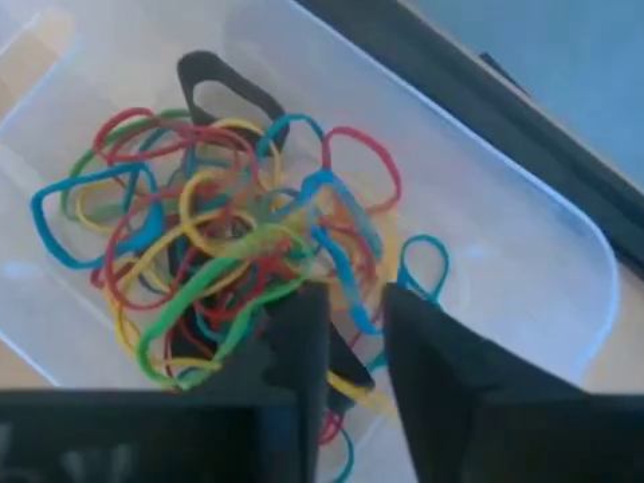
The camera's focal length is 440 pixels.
| lens-to-point at x=266, y=148 distance | 18 centimeters |
| distance from the point at x=519, y=71 to the point at x=603, y=69 | 4 centimeters |
| straight-line distance the point at x=596, y=387 to the point at x=31, y=52 | 30 centimeters |
